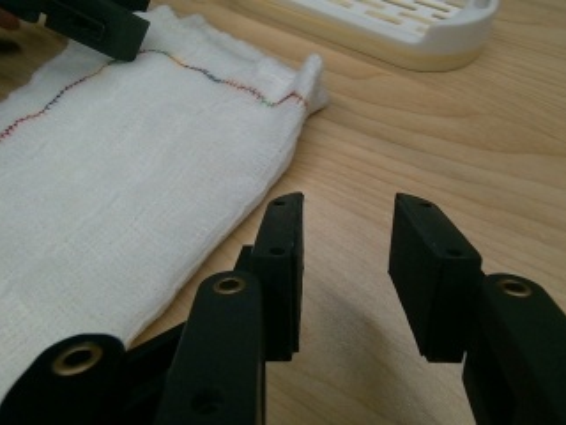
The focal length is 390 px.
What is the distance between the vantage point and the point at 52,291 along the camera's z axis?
0.132m

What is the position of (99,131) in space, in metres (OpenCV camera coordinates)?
(-0.080, -0.035, 0.176)

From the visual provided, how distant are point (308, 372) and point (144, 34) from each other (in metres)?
0.174

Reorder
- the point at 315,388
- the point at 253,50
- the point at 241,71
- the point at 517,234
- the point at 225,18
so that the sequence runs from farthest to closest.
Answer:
the point at 225,18, the point at 253,50, the point at 241,71, the point at 517,234, the point at 315,388

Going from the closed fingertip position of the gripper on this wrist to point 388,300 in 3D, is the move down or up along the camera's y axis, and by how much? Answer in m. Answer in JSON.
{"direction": "down", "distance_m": 0.023}

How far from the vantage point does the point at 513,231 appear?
0.443ft

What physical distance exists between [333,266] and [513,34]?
0.597 feet

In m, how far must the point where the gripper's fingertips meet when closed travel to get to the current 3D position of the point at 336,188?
0.046

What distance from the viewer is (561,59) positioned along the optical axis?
7.55 inches

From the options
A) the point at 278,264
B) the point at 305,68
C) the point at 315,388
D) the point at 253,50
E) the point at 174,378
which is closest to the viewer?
the point at 174,378

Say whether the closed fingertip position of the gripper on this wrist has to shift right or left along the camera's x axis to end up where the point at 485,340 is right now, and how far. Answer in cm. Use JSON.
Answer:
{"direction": "right", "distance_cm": 1.7}

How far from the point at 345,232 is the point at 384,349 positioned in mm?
44

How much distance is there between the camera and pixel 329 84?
7.65 inches

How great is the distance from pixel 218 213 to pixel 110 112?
0.078m

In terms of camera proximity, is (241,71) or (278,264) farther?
(241,71)

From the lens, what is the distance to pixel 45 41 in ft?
0.767

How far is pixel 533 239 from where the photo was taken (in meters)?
0.132

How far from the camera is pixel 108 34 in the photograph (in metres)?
0.191

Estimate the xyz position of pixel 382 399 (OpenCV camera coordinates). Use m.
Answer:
(0.029, 0.054, 0.108)

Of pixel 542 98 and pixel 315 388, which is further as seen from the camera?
pixel 542 98

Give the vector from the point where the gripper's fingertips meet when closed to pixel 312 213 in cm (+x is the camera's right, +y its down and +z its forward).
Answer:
(-0.7, -0.6, 3.8)

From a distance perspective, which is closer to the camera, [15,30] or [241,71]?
[241,71]

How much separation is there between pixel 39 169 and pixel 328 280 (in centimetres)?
12.7

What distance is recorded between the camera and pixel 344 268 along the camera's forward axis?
5.26 inches

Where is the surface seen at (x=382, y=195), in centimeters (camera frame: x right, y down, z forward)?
(4.0, -0.7, 15.0)

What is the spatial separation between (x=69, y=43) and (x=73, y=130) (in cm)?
7.1

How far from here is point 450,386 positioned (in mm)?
108
